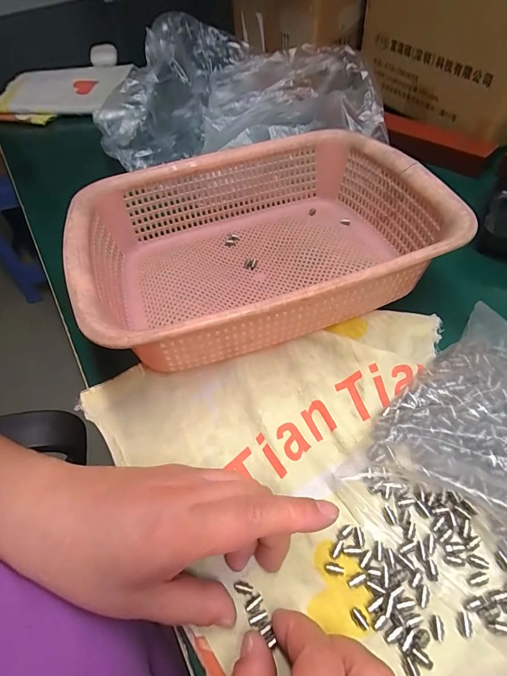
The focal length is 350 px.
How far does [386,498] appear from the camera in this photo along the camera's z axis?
22.1cm

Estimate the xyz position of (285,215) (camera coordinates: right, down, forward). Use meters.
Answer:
(0.035, -0.137, 0.397)

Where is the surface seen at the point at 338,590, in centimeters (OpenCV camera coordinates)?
(4.7, 13.9, 19.6)

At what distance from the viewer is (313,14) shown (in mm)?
494

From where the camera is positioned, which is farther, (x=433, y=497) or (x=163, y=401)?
(x=163, y=401)

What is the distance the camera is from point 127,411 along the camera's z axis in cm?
27.0

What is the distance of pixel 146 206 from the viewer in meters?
0.36

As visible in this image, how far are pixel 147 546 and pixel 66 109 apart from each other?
0.75 metres

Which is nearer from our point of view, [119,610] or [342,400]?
[119,610]

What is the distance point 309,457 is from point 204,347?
0.339ft

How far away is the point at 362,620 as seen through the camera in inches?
7.30

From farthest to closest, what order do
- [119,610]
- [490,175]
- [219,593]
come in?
[490,175] → [219,593] → [119,610]

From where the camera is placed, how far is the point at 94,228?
0.30 m

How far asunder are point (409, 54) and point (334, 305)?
44.9 cm

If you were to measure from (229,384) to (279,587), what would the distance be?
135 mm

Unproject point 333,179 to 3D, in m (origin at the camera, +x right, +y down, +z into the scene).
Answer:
(0.089, -0.175, 0.392)

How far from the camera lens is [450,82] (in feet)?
1.46

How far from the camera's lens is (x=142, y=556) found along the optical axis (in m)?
0.15

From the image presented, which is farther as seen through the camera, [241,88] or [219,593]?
[241,88]

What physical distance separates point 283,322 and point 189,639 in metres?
0.19

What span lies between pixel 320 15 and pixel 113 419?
1.948 feet

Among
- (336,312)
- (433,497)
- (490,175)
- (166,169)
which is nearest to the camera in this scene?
(433,497)

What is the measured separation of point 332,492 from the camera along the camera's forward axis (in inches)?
8.92
